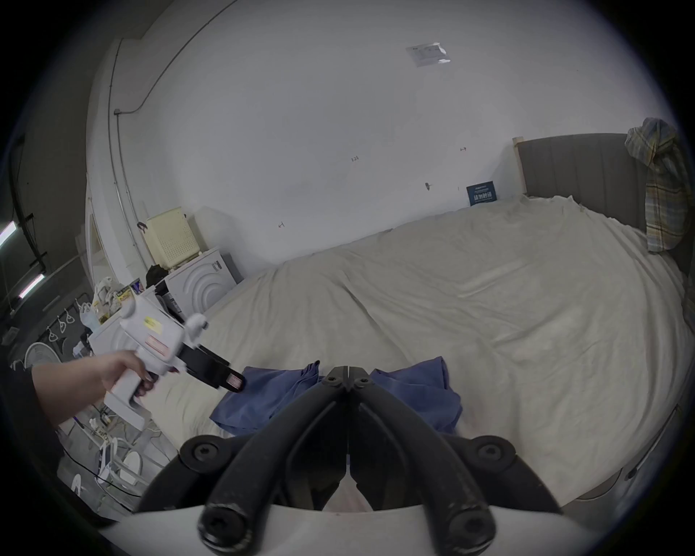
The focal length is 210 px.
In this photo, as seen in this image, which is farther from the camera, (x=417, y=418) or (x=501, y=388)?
(x=501, y=388)

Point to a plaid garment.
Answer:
(661,188)

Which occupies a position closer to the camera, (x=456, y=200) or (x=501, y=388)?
(x=501, y=388)

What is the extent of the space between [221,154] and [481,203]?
5.844 feet

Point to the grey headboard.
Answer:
[575, 177]

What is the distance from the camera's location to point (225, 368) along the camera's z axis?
0.887 ft

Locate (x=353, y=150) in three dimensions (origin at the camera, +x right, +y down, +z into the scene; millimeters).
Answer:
(35, -728, 1026)

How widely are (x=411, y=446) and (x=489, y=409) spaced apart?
0.237 metres

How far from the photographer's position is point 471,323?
32.0 centimetres

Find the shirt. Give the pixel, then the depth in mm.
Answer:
(269, 395), 287 mm

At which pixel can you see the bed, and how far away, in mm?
[489,299], 343 mm

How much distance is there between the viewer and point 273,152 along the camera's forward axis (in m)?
1.122

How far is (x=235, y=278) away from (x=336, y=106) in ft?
5.161

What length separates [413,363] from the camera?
0.997ft

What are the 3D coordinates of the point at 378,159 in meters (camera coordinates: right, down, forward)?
(0.173, -0.664, 1.022)

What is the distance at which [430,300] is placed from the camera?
16.78 inches

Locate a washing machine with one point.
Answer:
[202,279]

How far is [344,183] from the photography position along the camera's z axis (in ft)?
3.712

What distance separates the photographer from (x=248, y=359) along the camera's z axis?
1.579 feet

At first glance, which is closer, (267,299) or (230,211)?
(267,299)

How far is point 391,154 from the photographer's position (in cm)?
99.0

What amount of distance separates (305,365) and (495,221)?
0.799 meters
